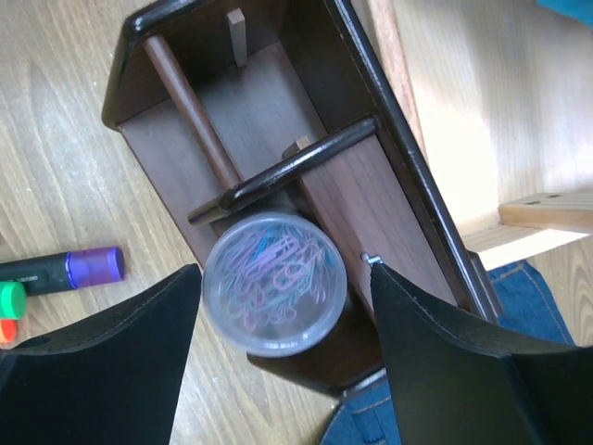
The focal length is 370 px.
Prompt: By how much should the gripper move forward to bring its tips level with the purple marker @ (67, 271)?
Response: 2.2 in.

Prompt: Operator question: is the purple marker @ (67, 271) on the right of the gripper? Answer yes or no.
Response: No.

